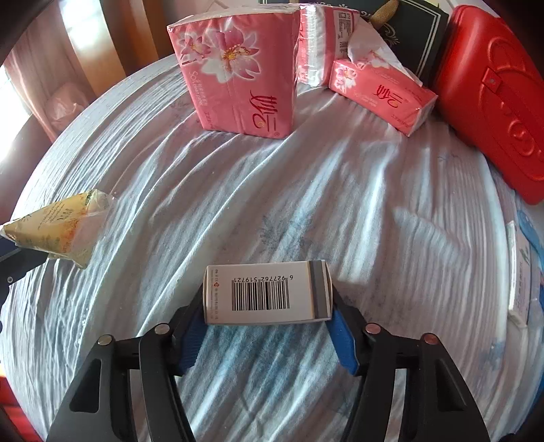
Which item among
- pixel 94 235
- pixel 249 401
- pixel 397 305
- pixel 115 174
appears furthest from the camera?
pixel 115 174

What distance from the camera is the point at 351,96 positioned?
7.70 inches

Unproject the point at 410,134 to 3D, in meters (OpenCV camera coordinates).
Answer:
(0.155, -0.106, 0.171)

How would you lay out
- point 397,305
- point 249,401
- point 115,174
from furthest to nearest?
point 115,174 → point 397,305 → point 249,401

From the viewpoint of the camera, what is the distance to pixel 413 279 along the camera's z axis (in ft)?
0.400

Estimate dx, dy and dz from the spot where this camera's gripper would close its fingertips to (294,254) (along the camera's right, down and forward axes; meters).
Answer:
(0.016, -0.023, 0.002)

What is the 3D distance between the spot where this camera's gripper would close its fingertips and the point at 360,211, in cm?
8.5

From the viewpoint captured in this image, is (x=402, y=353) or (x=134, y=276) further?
(x=134, y=276)

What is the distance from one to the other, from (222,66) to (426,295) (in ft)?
0.723

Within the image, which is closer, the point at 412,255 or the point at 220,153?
the point at 412,255

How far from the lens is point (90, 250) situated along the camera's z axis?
0.134m

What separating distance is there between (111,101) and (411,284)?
1.654 ft

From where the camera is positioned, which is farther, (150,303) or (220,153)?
(220,153)

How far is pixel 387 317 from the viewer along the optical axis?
113mm

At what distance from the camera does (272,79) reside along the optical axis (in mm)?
116

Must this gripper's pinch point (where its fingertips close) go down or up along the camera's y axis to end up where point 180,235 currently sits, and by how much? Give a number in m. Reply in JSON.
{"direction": "up", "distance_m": 0.034}

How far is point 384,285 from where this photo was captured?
0.122 meters

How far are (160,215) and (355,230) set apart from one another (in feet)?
0.468

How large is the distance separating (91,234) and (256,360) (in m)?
0.173

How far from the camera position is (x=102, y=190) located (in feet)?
0.522

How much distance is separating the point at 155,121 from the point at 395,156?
264mm

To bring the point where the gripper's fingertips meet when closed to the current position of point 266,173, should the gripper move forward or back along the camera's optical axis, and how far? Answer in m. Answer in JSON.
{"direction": "forward", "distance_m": 0.026}

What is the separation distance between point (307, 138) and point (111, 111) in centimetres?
32.5

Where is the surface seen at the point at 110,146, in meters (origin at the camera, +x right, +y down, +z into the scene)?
(-0.195, -0.106, 0.189)

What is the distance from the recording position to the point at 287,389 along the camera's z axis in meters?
0.098

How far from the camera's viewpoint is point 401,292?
11.9cm

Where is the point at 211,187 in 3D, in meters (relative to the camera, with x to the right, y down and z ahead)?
(-0.043, -0.034, 0.152)
